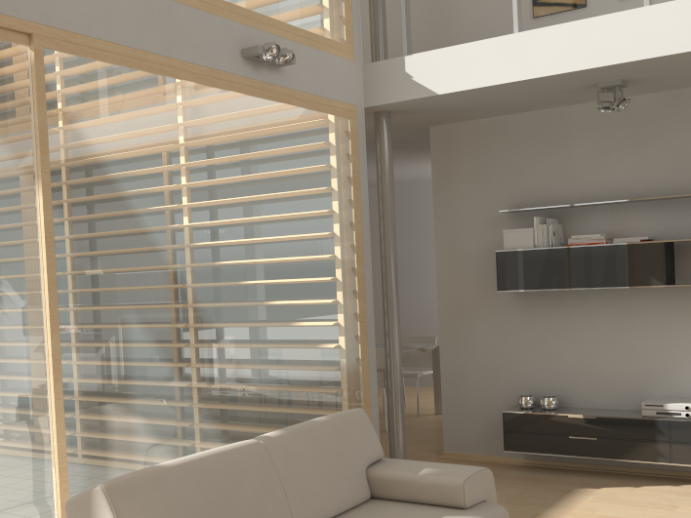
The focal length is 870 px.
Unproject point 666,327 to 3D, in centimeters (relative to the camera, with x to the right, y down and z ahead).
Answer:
(225, 48, 611)

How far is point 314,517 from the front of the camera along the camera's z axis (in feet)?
12.3

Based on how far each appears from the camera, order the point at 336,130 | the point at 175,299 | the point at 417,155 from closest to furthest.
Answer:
the point at 175,299 → the point at 336,130 → the point at 417,155

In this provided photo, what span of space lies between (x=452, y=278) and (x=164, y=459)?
3.33m

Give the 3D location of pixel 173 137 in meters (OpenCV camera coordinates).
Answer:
(-0.89, -0.63, 4.50)

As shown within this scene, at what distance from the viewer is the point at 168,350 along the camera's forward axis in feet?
14.4

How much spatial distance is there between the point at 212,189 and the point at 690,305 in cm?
344

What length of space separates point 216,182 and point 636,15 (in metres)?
2.63

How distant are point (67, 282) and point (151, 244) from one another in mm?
562

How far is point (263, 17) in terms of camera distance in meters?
5.20

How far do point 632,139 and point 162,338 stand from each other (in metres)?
3.72

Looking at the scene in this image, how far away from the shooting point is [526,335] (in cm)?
666

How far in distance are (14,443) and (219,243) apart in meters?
1.60

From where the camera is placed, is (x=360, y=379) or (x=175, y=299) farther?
(x=360, y=379)

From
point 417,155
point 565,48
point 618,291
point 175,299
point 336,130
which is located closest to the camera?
point 175,299

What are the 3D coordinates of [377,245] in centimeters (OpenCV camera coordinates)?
(43, -18, 1177)

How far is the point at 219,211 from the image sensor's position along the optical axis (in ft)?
15.7

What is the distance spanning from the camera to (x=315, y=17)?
18.6 ft

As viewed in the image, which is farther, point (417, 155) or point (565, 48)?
point (417, 155)

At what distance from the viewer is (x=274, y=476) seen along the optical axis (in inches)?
144

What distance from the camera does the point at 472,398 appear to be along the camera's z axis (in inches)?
272

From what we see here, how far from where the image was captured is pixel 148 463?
4.22m

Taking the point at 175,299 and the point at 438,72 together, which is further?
the point at 438,72
